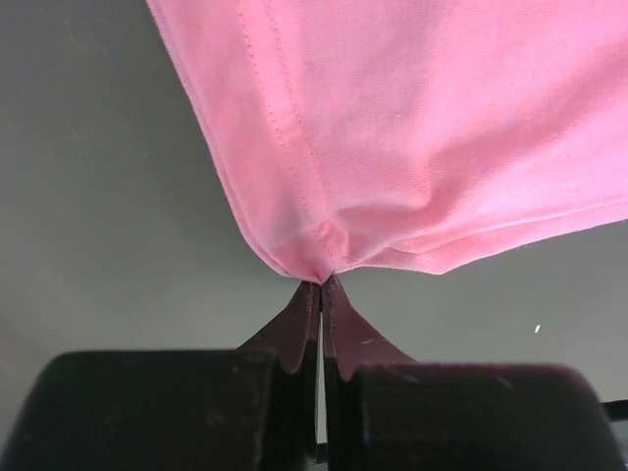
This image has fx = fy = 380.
The range from the camera to pixel (116, 232) is 12.5 cm.
Pixel (308, 32) has a depth from the camera of 9.3 cm.
In this image, the depth of pixel (382, 148) is roughly 11.6 cm.
Pixel (440, 120) is at a depth of 11.2 cm.
Seen from the camera, pixel (407, 208) lies at a depth of 12.9 cm.
Seen from the camera, of pixel (144, 77) and pixel (554, 402) the further one is pixel (144, 77).
The segment joining pixel (440, 120) and pixel (407, 208) has a length of 3.1 cm.
The distance from pixel (382, 148) to pixel (308, 32) is 3.9 cm.
